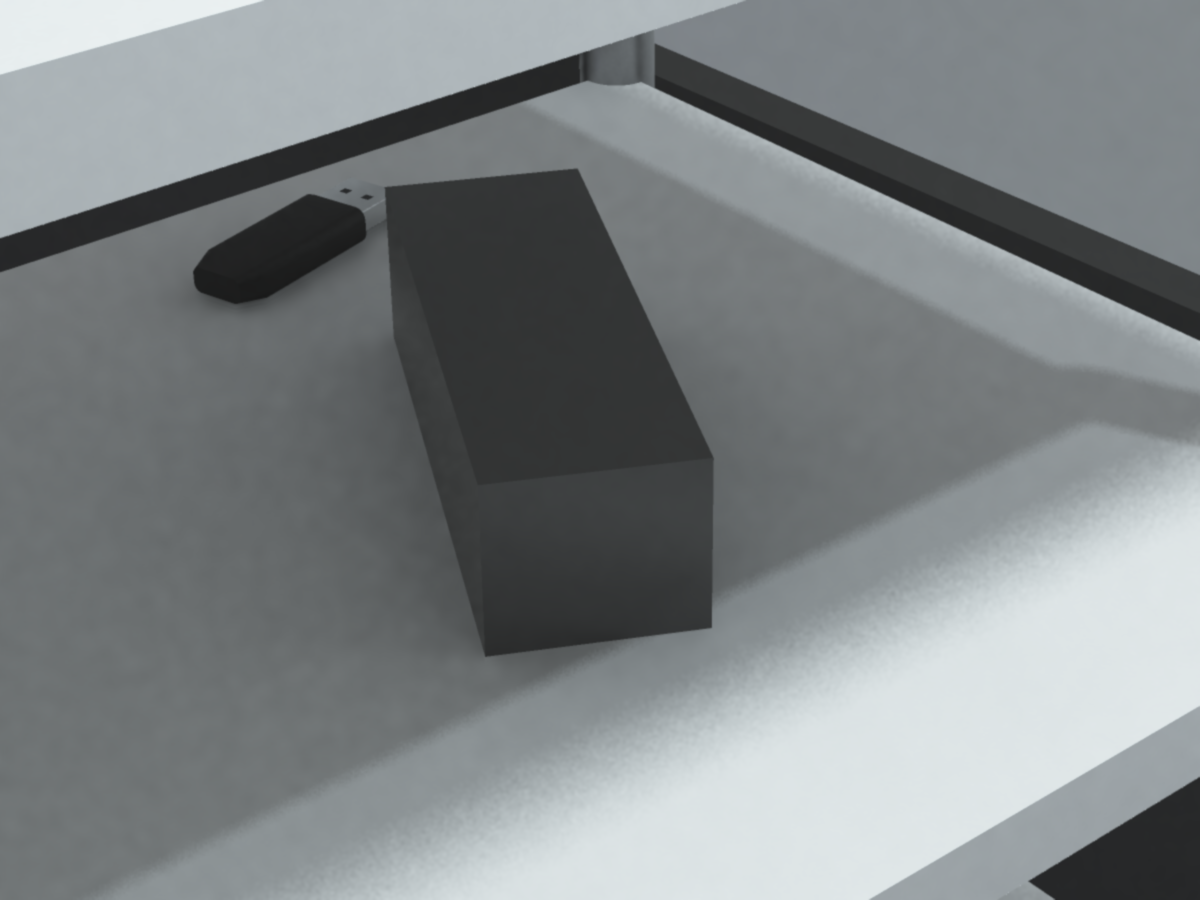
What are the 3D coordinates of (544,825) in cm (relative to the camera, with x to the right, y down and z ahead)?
(-0.7, 5.0, 34.8)

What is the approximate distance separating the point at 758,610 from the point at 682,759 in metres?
0.04

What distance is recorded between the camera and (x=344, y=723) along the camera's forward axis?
368 millimetres

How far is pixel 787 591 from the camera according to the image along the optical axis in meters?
0.40

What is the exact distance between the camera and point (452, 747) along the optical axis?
36.3 cm

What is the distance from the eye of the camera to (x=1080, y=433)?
0.43 metres

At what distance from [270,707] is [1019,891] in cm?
23.1

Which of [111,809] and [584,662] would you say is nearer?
[111,809]

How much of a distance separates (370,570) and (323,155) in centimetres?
76.3

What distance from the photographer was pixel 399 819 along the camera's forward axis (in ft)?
1.15

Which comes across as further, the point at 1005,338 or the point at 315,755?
the point at 1005,338

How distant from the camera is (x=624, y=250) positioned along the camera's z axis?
49.6 cm

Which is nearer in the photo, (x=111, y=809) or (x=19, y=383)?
(x=111, y=809)

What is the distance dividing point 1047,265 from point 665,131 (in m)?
0.31

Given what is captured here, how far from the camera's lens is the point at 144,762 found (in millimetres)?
361

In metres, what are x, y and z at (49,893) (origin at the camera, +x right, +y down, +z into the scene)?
(-0.071, 0.058, 0.338)

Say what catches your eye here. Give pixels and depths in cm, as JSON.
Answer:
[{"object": "block", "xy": [548, 415], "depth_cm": 38.3}]

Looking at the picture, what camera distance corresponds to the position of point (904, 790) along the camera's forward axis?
354mm
